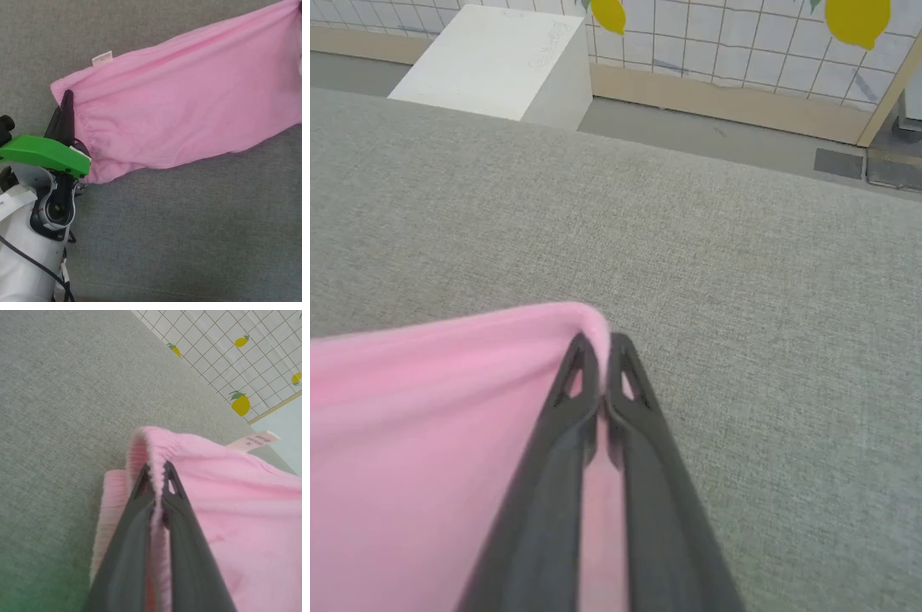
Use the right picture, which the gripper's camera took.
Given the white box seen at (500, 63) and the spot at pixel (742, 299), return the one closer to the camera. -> the spot at pixel (742, 299)
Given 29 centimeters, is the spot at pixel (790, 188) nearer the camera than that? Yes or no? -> yes
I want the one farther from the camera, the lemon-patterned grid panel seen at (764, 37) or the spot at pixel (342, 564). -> the lemon-patterned grid panel seen at (764, 37)
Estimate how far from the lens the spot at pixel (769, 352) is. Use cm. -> 16.1 centimeters
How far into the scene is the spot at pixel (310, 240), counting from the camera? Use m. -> 0.192 meters
